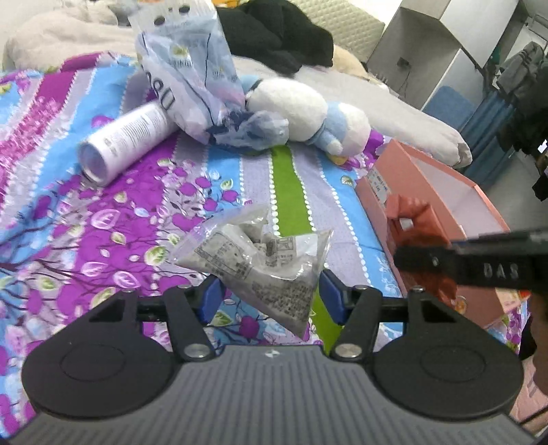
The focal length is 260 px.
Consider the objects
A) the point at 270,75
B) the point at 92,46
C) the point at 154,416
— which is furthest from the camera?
the point at 270,75

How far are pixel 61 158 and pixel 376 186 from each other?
452 millimetres

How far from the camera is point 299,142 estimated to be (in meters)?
0.47

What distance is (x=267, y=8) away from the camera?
2.136ft

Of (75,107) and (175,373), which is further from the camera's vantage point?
(75,107)

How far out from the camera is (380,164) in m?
0.39

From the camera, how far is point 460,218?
526 millimetres

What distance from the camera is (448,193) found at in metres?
0.49

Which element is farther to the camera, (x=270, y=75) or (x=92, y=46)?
(x=270, y=75)

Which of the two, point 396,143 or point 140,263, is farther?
point 396,143

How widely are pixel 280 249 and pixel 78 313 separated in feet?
0.54

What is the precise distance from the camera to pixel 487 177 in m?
1.82

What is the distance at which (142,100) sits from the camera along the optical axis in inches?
13.75

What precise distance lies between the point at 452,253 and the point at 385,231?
0.26 m

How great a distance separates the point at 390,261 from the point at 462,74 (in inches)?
87.31

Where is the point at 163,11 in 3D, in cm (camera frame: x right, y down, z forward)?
(-18.2, -33.9, 29.4)

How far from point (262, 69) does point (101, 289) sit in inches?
24.48

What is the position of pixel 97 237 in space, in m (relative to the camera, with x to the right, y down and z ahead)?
(-0.162, 0.020, 0.195)

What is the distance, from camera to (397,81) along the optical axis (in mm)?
1909

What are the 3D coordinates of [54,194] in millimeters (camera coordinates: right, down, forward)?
(-229, -21, 195)

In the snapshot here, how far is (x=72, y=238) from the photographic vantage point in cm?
17.8

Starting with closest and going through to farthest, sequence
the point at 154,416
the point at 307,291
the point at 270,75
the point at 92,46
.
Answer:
1. the point at 154,416
2. the point at 307,291
3. the point at 92,46
4. the point at 270,75

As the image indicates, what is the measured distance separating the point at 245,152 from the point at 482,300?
0.37 meters
